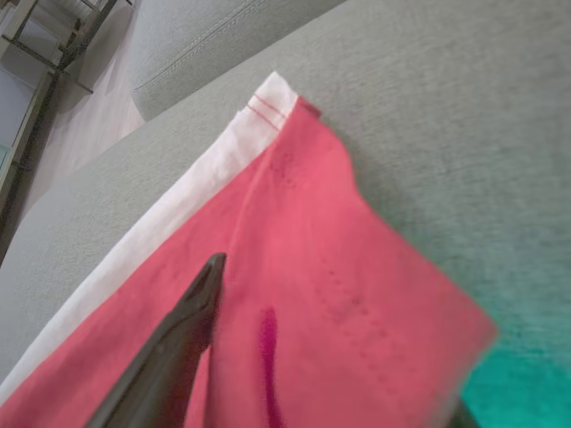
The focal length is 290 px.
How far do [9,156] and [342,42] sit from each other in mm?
2373

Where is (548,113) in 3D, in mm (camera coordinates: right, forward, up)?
(68, 76, 26)

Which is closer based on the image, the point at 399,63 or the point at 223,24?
the point at 399,63

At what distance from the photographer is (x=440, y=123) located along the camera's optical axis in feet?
0.30

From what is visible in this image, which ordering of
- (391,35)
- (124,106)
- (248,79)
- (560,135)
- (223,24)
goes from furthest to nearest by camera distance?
(124,106) > (223,24) > (248,79) > (391,35) > (560,135)

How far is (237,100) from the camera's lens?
0.545 ft

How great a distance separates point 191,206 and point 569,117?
0.14m

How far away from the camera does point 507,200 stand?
7.4 cm

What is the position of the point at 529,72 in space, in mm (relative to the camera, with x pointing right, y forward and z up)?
(68, 84, 39)

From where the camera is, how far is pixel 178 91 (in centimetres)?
39.5

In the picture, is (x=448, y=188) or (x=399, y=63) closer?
(x=448, y=188)

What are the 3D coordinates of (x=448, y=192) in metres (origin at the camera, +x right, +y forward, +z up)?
(0.045, 0.082, 0.006)

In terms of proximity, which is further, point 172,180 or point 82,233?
point 82,233

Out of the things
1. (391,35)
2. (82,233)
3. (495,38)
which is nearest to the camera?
(495,38)

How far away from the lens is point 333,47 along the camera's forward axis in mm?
138

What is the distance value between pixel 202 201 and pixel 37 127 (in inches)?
111.48

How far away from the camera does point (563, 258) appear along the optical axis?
0.207 ft

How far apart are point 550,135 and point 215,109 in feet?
0.51

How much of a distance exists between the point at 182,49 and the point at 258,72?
0.26 m

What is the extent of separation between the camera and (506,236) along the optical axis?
71mm

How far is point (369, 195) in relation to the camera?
96 millimetres

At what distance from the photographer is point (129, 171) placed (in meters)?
0.21

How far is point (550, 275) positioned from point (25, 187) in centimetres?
250.2
